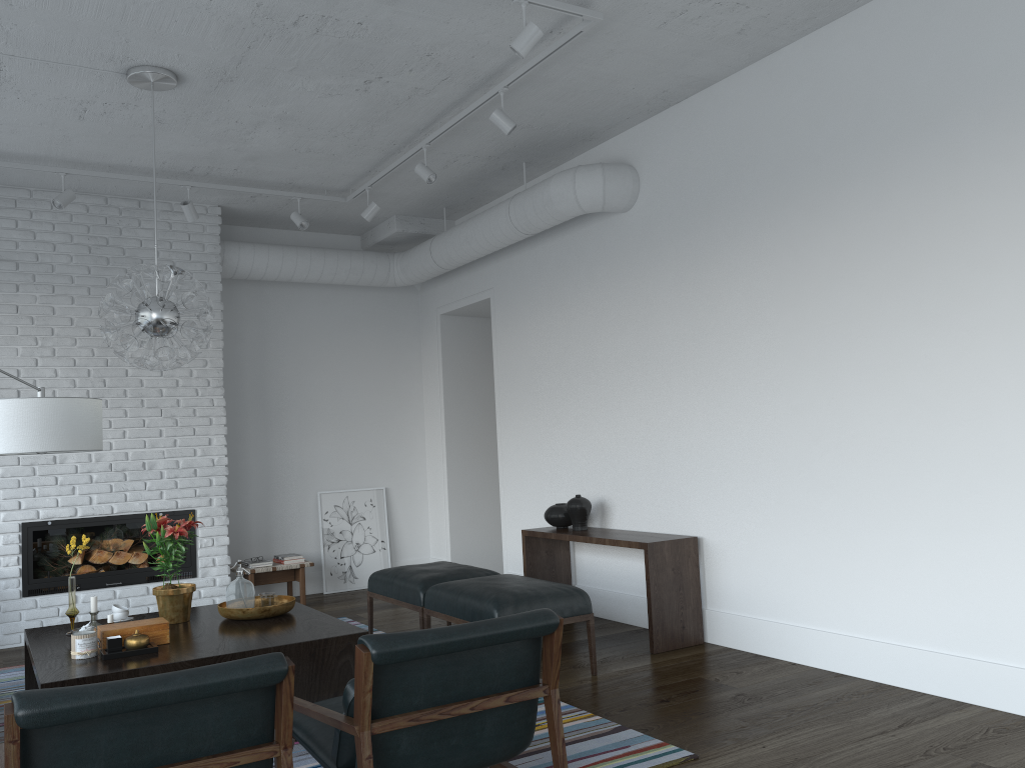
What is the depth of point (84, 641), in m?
3.701
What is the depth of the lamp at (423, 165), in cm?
567.7
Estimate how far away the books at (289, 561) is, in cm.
733.3
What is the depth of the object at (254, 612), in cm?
454.1
